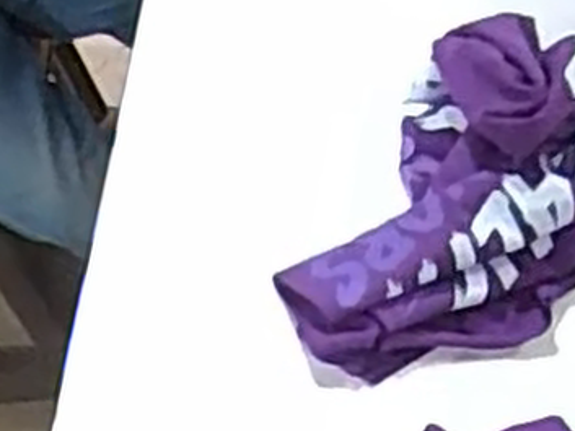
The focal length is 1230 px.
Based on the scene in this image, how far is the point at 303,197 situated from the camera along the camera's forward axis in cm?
117.2

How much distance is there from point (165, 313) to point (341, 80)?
30.3cm

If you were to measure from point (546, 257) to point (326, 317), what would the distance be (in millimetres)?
124

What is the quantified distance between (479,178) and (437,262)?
5.5 cm

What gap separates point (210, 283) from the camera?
1.216 meters

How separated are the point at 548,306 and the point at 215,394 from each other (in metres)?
0.609

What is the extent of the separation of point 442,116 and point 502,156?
72mm

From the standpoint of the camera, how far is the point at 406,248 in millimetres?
690

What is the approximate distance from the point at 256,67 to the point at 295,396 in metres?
0.329

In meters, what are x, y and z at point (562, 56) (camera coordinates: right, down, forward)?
(0.156, -0.091, 0.733)

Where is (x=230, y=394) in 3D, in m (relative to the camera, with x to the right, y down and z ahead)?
(-0.058, 0.182, 1.241)

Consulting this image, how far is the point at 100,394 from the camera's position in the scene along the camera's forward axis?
127.4 cm

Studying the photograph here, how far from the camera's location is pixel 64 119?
1.170m

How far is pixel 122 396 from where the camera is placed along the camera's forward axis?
4.170 ft

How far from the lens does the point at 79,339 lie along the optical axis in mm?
1260

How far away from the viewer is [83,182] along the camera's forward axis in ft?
3.881

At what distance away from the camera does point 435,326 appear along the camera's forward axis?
0.681 metres

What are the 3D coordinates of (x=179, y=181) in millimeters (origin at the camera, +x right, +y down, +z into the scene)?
(-106, -34, 1207)
